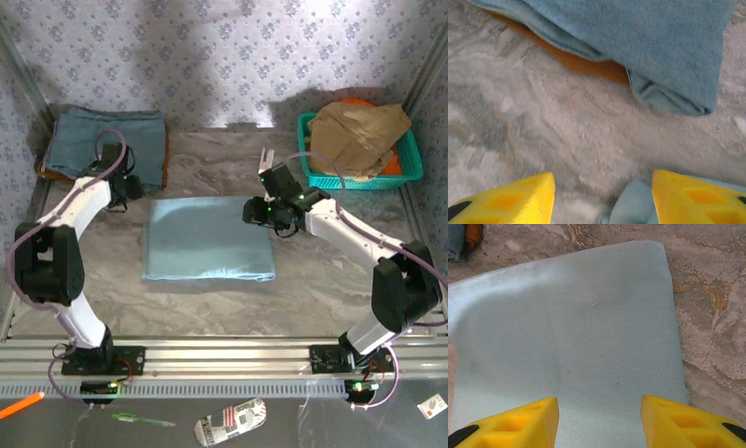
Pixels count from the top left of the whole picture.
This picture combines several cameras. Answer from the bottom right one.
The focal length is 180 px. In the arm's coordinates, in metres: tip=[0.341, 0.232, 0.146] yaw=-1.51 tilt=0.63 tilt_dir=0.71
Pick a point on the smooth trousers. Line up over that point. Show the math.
Smooth trousers: at (573, 331)
Where the gripper would land: (641, 372)
Gap right in the image ~ -0.077 m
Gap up in the image ~ 0.048 m
Image right, in the arm's axes = (cos(yaw), sin(yaw)) = (cos(-1.51), sin(-1.51)) = (0.061, -0.998)
Image up, in the arm's axes = (-sin(yaw), cos(yaw)) = (0.998, 0.061)
Move = gap right * image right + gap up * image up = -0.077 * (0.061, -0.998) + 0.048 * (0.998, 0.061) = (0.043, 0.080) m
Target = tip + move = (0.341, 0.232) + (0.043, 0.080) = (0.384, 0.312) m
Distance to move = sqrt(0.043**2 + 0.080**2) = 0.091 m
Lined up before moving (within 0.02 m)? 0.091 >= 0.02, so no
